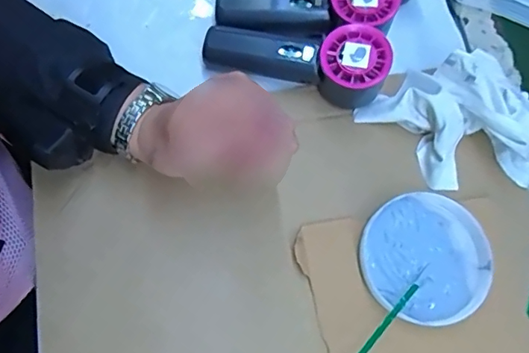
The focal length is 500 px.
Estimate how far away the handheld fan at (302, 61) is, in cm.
43.1
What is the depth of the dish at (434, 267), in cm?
40.1
